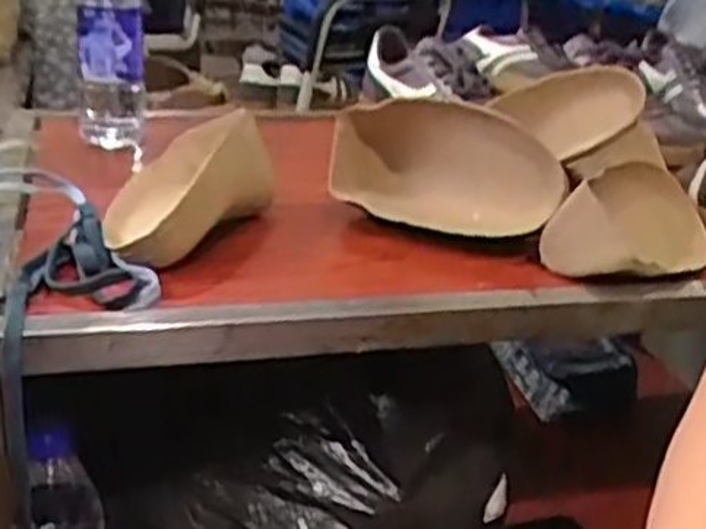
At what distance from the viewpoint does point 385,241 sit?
72.1 centimetres

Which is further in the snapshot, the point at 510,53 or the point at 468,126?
the point at 510,53

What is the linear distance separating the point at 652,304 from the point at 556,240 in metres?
0.077

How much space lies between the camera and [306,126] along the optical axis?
3.802 ft

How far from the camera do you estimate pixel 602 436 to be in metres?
1.125

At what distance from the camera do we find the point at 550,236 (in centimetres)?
65.7

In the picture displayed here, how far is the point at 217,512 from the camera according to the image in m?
0.716

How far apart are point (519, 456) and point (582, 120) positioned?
0.440 m

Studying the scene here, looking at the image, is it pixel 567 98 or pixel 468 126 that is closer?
pixel 468 126

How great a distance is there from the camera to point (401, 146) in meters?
0.767

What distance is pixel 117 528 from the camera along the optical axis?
0.714 meters

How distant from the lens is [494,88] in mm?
971

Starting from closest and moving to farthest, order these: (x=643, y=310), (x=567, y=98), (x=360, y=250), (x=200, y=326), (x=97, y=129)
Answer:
(x=200, y=326) → (x=643, y=310) → (x=360, y=250) → (x=567, y=98) → (x=97, y=129)

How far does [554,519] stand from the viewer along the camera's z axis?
900 mm

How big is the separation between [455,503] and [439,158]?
0.269m

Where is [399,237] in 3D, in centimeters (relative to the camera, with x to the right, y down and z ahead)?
(3.5, -2.0, 72.5)

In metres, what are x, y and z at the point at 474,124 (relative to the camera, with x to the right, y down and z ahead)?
(0.084, -0.096, 0.664)

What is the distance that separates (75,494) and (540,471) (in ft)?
1.925

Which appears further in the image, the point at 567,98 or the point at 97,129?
the point at 97,129

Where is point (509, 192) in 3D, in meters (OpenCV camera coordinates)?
(0.111, -0.052, 0.684)

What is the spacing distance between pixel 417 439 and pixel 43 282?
294 mm

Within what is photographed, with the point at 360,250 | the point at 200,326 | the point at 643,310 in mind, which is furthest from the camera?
the point at 360,250

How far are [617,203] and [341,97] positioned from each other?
1379mm
